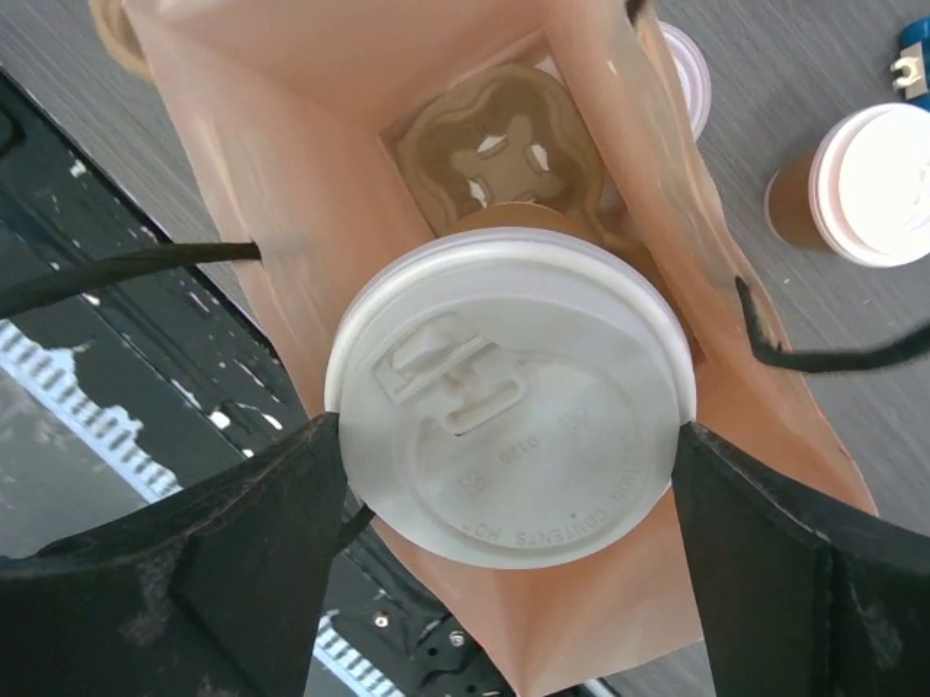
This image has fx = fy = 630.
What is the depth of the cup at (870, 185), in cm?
35.4
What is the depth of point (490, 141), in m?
0.350
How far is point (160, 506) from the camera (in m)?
0.092
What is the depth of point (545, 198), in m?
0.362
